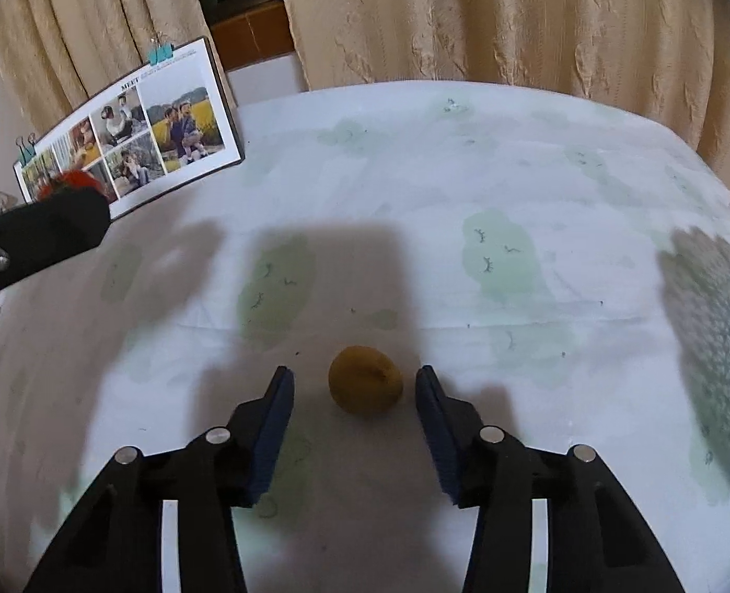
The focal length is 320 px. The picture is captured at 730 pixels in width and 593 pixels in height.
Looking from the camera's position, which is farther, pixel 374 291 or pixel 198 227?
pixel 198 227

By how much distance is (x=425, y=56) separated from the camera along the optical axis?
15.33 inches

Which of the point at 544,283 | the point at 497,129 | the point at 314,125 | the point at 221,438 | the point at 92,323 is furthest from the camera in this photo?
the point at 314,125

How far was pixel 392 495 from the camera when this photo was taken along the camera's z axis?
0.102 m

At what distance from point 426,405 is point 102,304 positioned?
243 millimetres

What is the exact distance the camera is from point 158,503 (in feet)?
0.193

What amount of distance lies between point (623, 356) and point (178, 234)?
0.304 meters

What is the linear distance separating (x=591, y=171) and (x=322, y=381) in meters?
0.262

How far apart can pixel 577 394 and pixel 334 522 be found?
0.111 meters

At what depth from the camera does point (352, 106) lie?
12.10 inches

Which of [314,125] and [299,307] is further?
[314,125]

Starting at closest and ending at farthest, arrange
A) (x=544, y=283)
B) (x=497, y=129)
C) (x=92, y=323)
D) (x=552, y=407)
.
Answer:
(x=552, y=407)
(x=544, y=283)
(x=92, y=323)
(x=497, y=129)

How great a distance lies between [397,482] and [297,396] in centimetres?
5.6

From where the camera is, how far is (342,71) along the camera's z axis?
491 mm

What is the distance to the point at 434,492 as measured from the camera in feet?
0.328

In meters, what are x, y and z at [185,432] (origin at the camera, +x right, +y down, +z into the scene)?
(-0.084, 0.065, 0.125)

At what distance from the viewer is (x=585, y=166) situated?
0.210m

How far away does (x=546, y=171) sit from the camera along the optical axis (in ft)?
0.685

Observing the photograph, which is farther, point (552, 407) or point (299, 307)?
point (299, 307)

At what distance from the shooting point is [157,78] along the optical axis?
0.211m

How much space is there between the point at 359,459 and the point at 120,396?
0.460 ft

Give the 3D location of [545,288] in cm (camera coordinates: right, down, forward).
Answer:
(9.3, -0.4, 14.7)

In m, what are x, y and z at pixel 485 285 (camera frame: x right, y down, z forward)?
(0.061, -0.006, 0.153)
